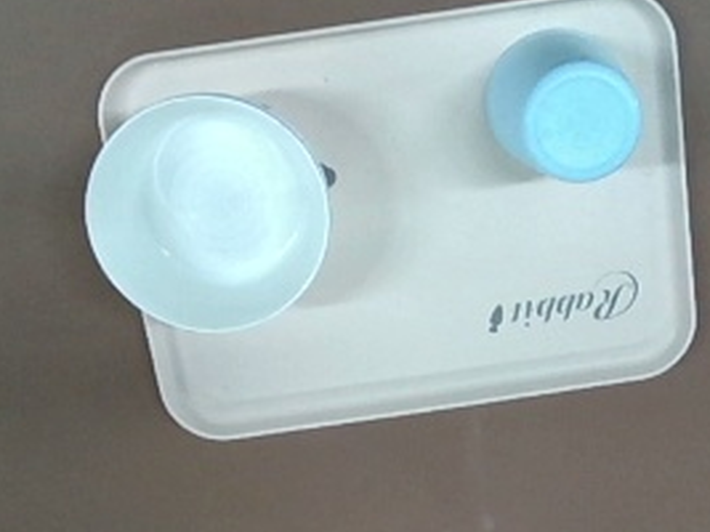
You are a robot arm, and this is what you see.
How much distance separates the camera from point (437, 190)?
Approx. 566 millimeters
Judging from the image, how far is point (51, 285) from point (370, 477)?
Approx. 215 millimeters
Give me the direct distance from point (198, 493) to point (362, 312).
Approx. 151 millimeters
